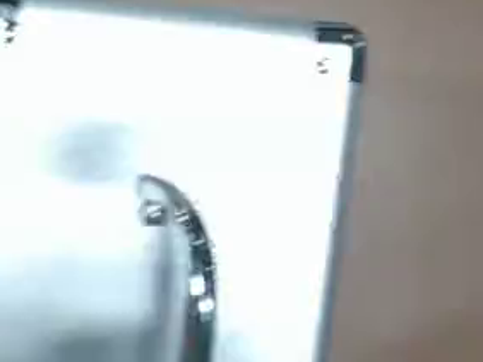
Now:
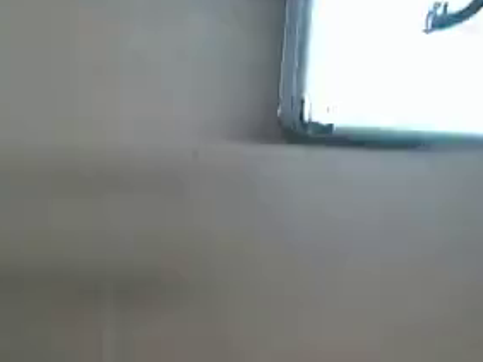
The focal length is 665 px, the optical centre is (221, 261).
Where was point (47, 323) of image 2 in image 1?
out of view
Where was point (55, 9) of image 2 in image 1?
out of view
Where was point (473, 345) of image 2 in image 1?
out of view
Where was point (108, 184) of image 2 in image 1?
out of view
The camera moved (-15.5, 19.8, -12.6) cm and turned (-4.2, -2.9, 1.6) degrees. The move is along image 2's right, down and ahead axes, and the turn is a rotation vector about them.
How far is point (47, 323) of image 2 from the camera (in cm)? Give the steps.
Match in image 1: out of view, so can't triangulate
Depth ≈ 61.8 cm
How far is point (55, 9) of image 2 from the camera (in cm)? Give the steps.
Match in image 1: out of view, so can't triangulate
Depth ≈ 55.5 cm
